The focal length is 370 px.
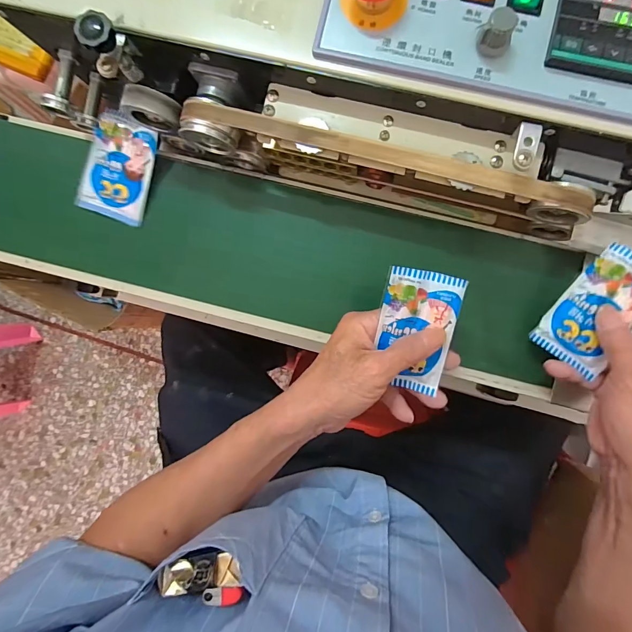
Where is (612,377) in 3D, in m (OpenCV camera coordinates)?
(0.230, 0.047, 0.271)

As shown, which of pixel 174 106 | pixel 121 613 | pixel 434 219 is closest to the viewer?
pixel 121 613

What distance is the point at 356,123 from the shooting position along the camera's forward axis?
0.971ft

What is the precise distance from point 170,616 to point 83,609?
4.9 cm

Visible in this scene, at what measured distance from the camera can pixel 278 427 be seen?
0.298 meters

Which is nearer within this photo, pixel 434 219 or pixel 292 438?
pixel 292 438

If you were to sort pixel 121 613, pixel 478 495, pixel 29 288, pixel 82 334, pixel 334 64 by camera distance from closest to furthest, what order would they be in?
pixel 121 613, pixel 334 64, pixel 478 495, pixel 29 288, pixel 82 334

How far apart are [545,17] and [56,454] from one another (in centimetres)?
163.5

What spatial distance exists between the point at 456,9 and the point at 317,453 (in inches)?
19.94

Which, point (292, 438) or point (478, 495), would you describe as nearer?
point (292, 438)

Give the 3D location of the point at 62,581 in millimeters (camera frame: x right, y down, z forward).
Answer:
(-165, 174, 273)

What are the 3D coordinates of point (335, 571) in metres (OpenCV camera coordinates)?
(0.016, 0.178, 0.271)

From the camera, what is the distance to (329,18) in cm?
26.6

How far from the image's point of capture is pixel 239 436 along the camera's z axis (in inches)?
12.26

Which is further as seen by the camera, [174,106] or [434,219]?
[434,219]

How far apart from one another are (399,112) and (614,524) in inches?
14.25

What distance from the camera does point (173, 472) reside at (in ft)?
1.075

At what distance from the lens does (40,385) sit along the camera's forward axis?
136.4 centimetres

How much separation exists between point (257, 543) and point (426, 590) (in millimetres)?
120

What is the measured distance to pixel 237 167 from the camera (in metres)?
0.387

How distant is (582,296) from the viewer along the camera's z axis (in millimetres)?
299

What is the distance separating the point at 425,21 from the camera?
0.843 ft

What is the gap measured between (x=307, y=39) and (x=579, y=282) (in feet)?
0.966
